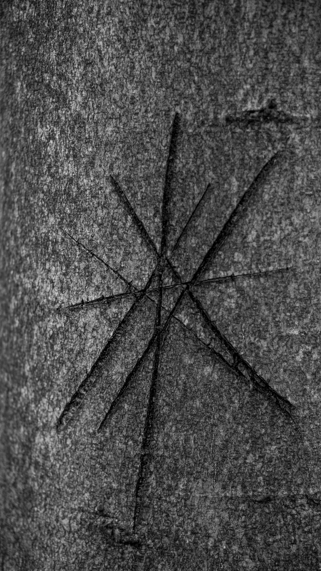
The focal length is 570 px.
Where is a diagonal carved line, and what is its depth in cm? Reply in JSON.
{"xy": [158, 324], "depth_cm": 26.2}
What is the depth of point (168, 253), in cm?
26.2
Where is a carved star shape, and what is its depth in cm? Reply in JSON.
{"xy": [163, 322], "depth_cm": 26.2}
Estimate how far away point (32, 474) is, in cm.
29.2
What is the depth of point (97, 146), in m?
0.27
